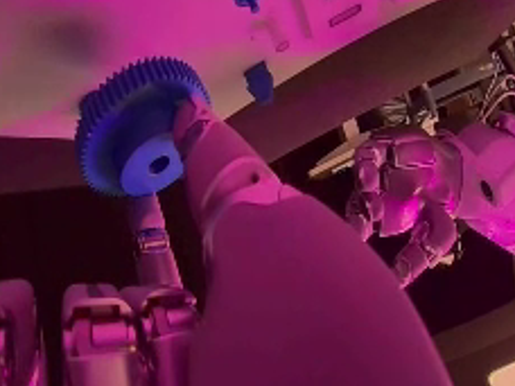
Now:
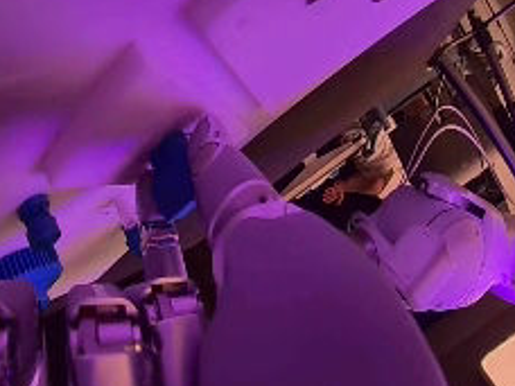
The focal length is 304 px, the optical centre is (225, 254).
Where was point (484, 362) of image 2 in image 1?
[491, 378]
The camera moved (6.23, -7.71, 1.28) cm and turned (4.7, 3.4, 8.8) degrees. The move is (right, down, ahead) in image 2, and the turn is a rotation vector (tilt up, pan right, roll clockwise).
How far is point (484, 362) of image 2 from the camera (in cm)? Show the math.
Match in image 1: (491, 378)
Lens distortion: too large to triangulate
Estimated depth ≈ 180.1 cm
